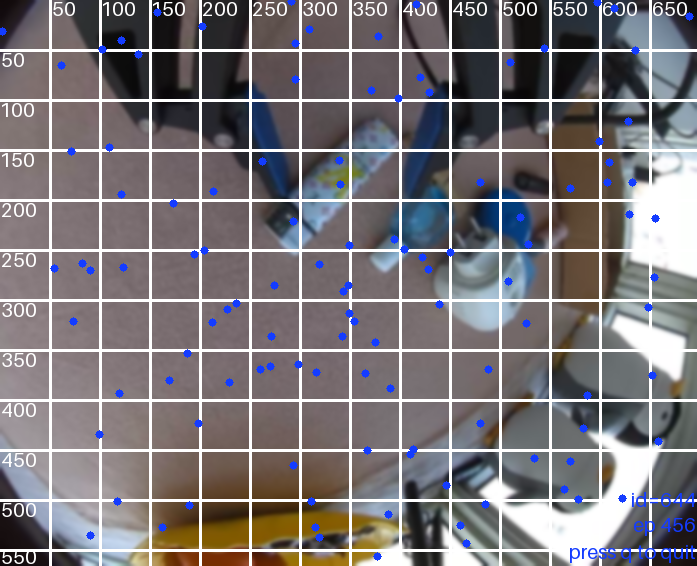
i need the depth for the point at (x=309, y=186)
roughly 4.7in
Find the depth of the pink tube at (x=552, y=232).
roughly 8.0in
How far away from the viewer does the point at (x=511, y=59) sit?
roughly 6.8in
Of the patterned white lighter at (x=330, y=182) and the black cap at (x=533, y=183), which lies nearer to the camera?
the patterned white lighter
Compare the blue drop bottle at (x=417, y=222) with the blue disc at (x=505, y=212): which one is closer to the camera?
the blue drop bottle
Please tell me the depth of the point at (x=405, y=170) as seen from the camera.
roughly 4.4in
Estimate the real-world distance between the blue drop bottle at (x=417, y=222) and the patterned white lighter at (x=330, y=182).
roughly 2.0in
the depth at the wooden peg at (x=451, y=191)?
roughly 5.9in
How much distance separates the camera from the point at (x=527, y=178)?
roughly 7.0in
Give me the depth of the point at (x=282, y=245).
roughly 4.8in
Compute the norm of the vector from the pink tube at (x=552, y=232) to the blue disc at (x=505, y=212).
roughly 3.7in
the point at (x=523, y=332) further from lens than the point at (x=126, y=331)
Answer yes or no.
yes
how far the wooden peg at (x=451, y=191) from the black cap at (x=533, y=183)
roughly 4.1in
